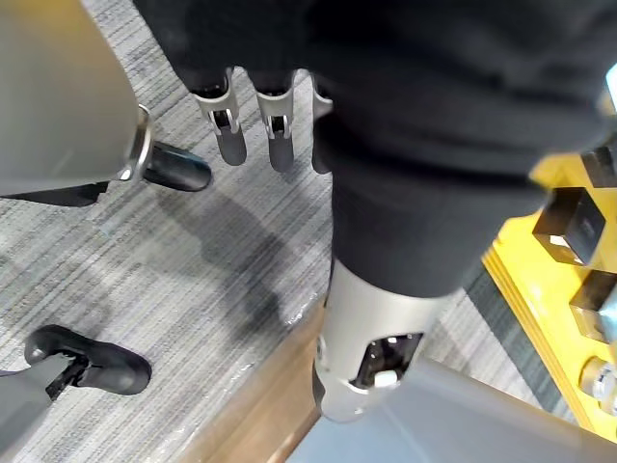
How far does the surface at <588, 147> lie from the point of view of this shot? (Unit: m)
approximately 0.061 metres

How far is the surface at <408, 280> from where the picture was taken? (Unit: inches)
approximately 3.2 inches

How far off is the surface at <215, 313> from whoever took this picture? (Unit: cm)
approximately 58.7 centimetres

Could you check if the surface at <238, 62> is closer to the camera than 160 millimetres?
yes

